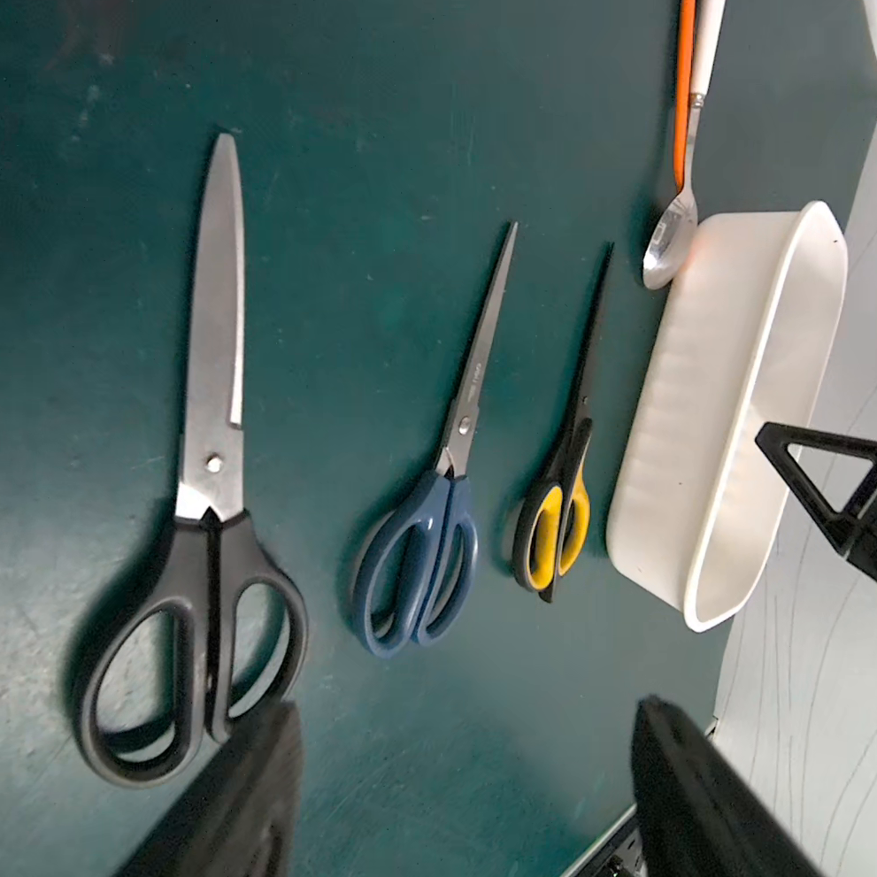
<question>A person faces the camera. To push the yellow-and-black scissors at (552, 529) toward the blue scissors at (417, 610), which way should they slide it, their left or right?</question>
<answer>Right</answer>
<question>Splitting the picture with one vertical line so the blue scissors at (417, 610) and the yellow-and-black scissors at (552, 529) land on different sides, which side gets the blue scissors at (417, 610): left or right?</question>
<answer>Left</answer>
